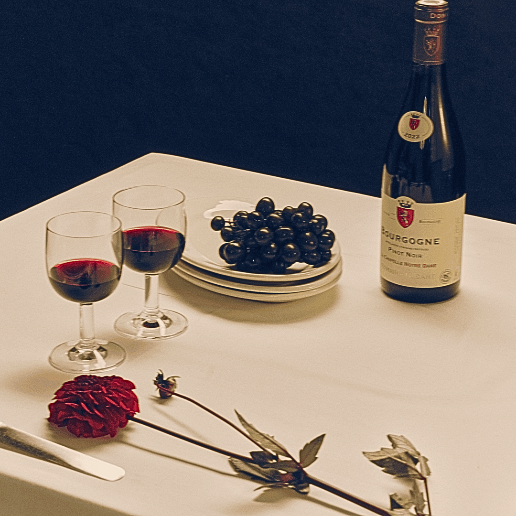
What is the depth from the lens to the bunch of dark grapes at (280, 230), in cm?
180.1
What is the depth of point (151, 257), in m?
1.726
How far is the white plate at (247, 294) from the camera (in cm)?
179.5
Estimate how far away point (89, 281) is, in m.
1.665
